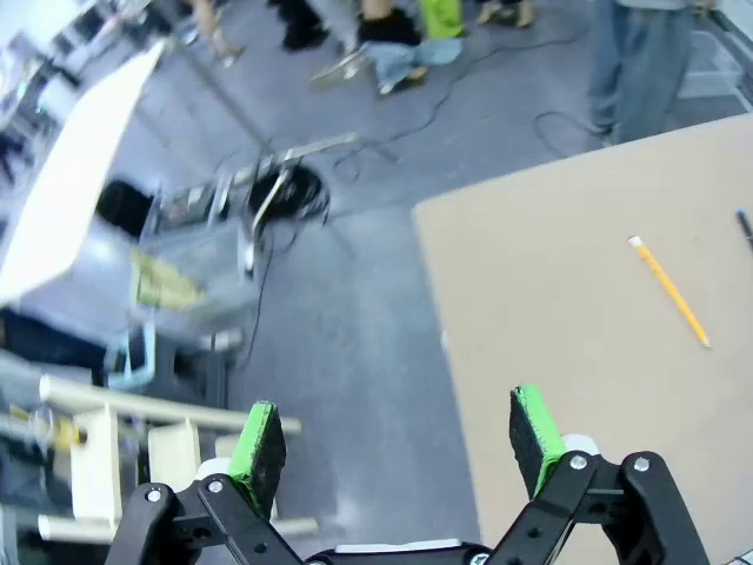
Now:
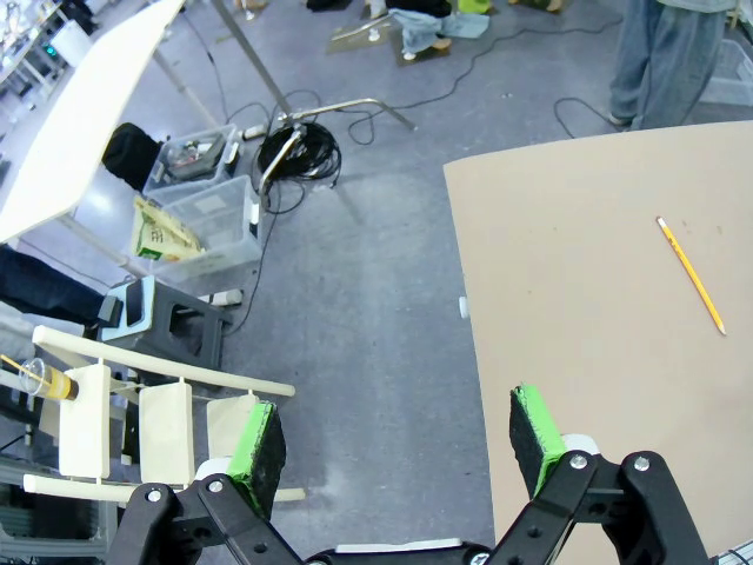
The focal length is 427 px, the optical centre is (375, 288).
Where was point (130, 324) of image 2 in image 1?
[134, 370]
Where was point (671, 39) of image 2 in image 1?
[641, 41]
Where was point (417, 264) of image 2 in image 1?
[411, 293]
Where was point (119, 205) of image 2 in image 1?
[117, 259]
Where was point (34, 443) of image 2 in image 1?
[49, 491]
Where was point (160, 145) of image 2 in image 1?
[151, 199]
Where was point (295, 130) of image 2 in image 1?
[281, 173]
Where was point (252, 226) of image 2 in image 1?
[247, 270]
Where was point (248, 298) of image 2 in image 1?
[249, 339]
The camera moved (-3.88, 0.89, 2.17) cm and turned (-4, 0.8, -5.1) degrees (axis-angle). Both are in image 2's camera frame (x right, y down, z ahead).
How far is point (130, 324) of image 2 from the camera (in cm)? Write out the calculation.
In image 1: (134, 370)
Lens distortion: too large to triangulate
Depth ≈ 126.3 cm
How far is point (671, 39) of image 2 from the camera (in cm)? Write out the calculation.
In image 1: (641, 41)
Lens distortion: too large to triangulate
Depth ≈ 93.0 cm
